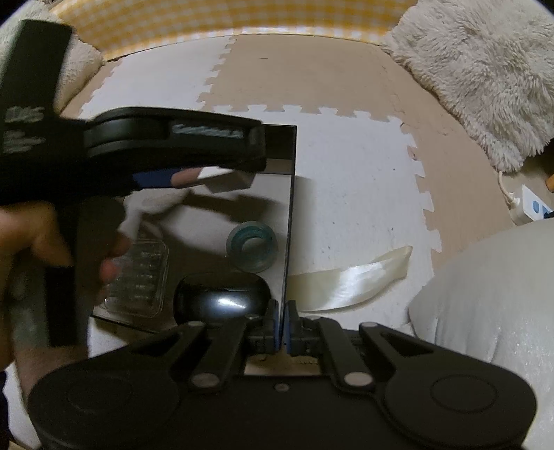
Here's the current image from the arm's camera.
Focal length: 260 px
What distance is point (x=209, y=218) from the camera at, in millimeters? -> It's 245 millimeters away.
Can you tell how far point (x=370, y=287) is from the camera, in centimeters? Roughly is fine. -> The depth is 20 centimeters.
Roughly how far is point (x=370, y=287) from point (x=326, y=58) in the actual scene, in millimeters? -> It's about 395 millimeters.
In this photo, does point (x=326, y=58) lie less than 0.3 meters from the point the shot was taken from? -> No.
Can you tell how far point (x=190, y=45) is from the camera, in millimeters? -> 445 millimeters from the camera.
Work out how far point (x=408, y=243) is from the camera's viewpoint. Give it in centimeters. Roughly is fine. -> Roughly 23 centimeters from the viewpoint.
